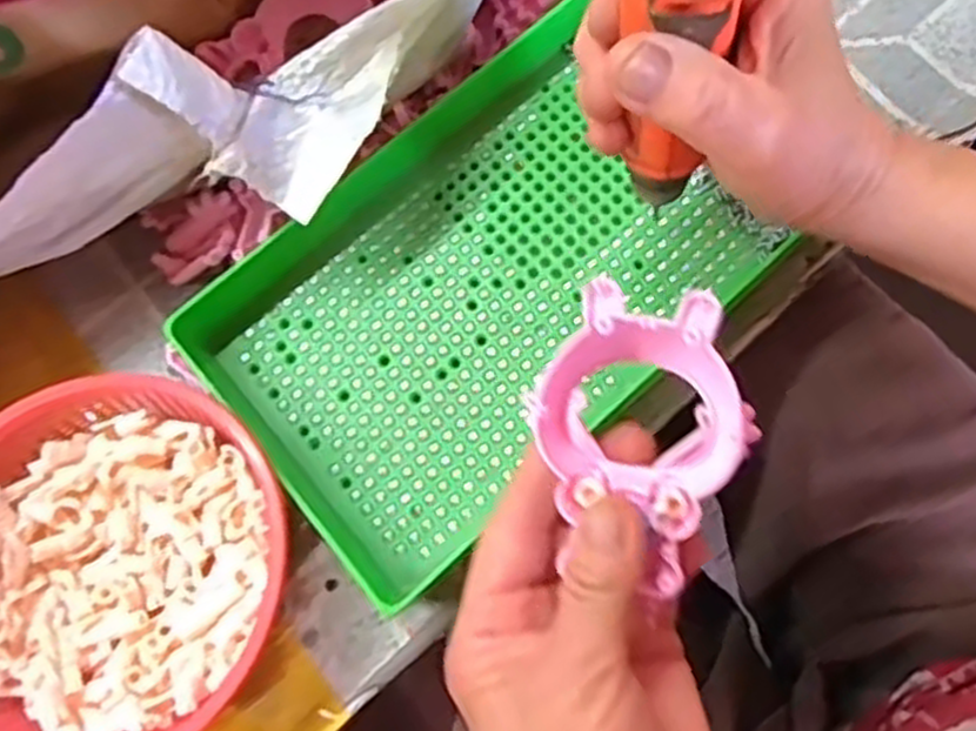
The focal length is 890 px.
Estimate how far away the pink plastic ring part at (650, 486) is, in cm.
27.2
